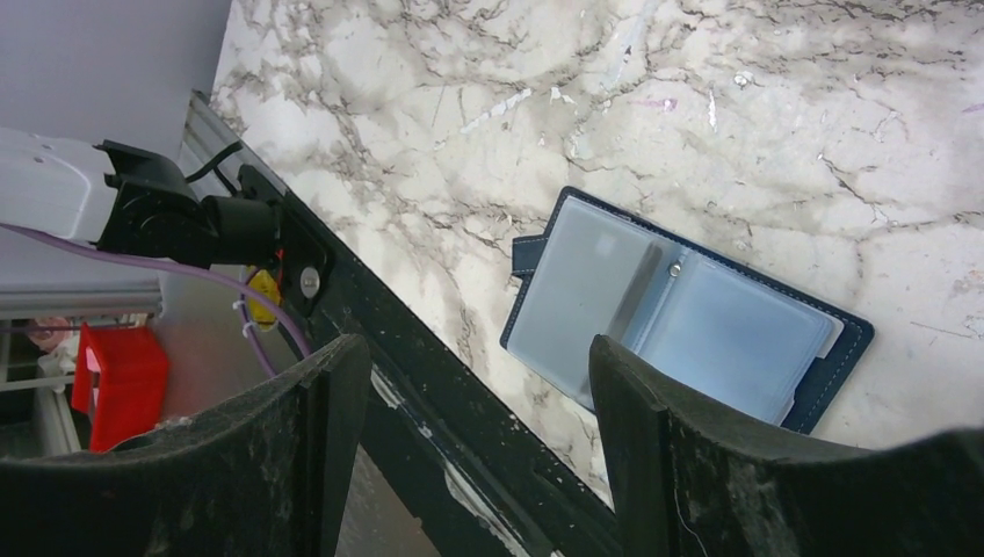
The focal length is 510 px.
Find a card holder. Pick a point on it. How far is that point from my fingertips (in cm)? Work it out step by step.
Where the fingertips would meet: pixel (477, 345), depth ≈ 14.9 cm
Card holder: pixel (746, 339), depth ≈ 21.1 cm
Forward = object depth − fingertip depth = 21.1 − 14.9 = 6.2 cm
Right of the fingertips ≈ 11.1 cm
Down from the fingertips ≈ 0.5 cm
Straight-line distance = √(forward² + right² + down²) = √(6.2² + 11.1² + 0.5²) = 12.7 cm
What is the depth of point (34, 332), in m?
1.88
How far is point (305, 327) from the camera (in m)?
0.46
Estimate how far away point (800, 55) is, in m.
0.21
